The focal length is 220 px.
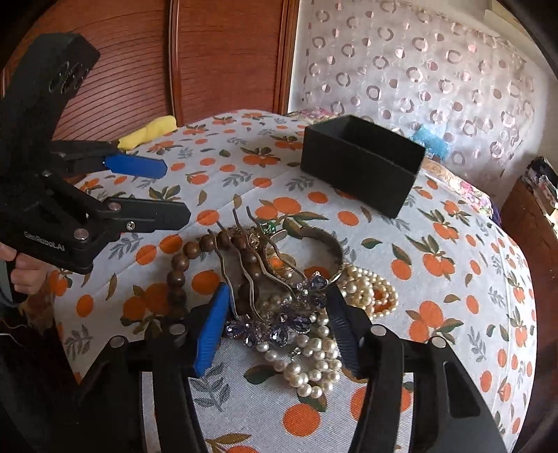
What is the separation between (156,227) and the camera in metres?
0.107

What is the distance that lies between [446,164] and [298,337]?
2.112m

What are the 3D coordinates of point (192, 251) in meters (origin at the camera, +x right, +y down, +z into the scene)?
(-0.063, 0.012, 0.150)

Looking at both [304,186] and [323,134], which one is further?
[304,186]

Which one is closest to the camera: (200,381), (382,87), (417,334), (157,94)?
(200,381)

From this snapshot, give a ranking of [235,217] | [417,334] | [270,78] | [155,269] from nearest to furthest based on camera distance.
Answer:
[417,334], [155,269], [235,217], [270,78]

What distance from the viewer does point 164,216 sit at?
110 millimetres

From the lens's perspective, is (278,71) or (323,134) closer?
(323,134)

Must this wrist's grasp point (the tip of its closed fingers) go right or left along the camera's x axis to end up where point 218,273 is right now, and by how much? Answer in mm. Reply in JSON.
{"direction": "left", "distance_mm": 44}

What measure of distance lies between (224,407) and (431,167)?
1383 millimetres

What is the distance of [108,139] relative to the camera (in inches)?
21.96

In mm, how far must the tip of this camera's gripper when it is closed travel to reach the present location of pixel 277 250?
42

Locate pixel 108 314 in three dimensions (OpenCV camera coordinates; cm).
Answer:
(-12.5, 5.9, 11.4)

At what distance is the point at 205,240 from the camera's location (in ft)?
0.507

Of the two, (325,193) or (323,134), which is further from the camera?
(325,193)

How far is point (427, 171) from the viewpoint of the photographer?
0.958 metres

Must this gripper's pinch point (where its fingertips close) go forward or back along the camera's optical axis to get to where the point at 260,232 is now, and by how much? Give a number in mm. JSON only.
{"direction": "forward", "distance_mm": 35}

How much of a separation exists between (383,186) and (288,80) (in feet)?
7.404

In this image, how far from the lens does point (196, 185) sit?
0.220 metres

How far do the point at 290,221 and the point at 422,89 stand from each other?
2.011 m

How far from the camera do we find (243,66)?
832 millimetres

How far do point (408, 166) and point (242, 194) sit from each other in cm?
23.0

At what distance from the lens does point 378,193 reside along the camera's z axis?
0.649 ft

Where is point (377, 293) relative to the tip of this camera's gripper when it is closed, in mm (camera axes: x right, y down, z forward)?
(72, 6, 14)

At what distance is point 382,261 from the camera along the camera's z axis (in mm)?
166

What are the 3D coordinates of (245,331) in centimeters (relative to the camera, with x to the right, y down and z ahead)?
(-1.8, 5.4, 11.2)

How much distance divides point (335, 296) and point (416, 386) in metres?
0.059
